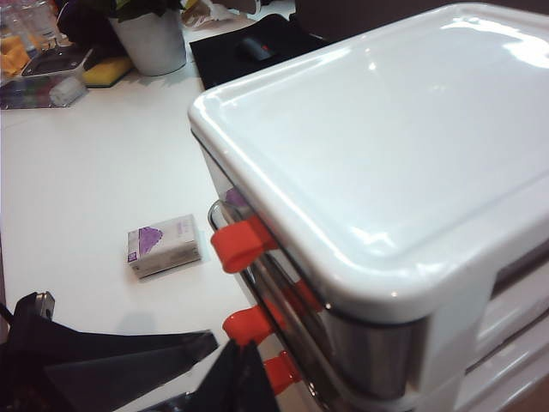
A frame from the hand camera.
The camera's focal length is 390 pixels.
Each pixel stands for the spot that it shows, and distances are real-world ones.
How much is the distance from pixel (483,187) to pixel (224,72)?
Close to 0.756 meters.
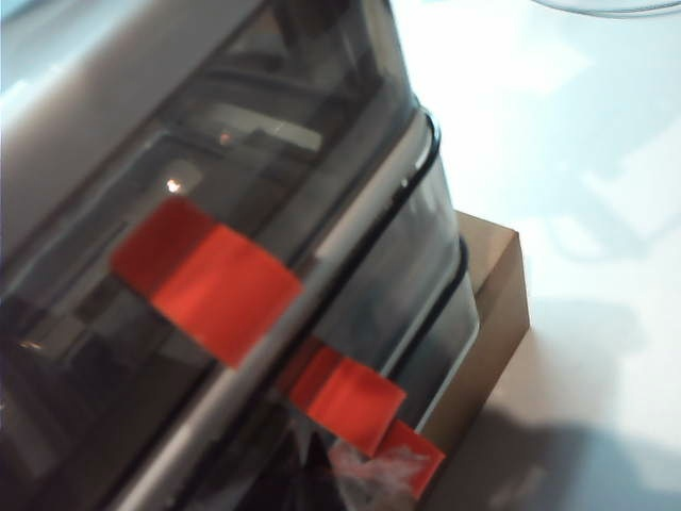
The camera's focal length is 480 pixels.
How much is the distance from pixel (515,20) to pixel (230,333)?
Close to 0.448 meters.
